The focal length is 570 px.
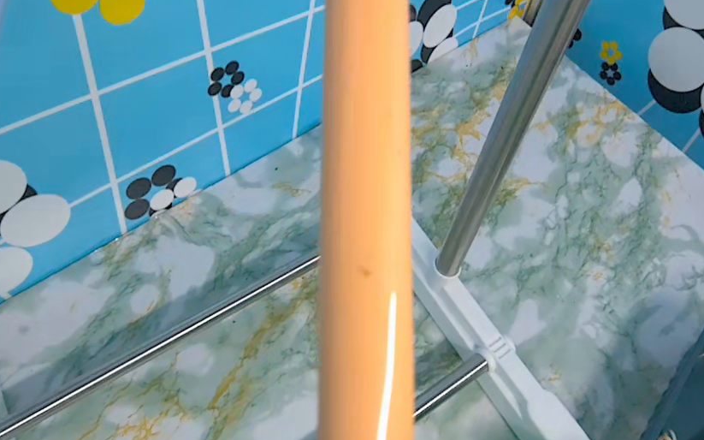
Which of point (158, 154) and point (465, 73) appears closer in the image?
point (158, 154)

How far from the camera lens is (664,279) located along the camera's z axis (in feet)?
2.00

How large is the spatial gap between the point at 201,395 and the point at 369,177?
477 millimetres

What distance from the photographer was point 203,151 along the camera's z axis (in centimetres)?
57.9

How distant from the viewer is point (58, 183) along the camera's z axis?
48.6 cm

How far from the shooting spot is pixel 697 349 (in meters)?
0.50

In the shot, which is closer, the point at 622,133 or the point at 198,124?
the point at 198,124

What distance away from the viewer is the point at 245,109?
57.5cm

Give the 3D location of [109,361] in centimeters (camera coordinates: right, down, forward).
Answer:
(-20.3, 11.0, 48.3)

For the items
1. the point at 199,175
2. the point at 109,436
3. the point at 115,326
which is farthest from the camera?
the point at 199,175

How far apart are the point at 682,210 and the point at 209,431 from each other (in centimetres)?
55.7

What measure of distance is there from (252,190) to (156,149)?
0.12m

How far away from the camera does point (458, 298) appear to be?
1.724 feet

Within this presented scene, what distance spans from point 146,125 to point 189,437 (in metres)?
0.25

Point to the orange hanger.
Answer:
[363,164]

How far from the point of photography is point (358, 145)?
0.07 meters

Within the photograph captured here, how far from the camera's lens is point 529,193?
65.2cm

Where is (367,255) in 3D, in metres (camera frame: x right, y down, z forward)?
(0.002, 0.004, 0.071)
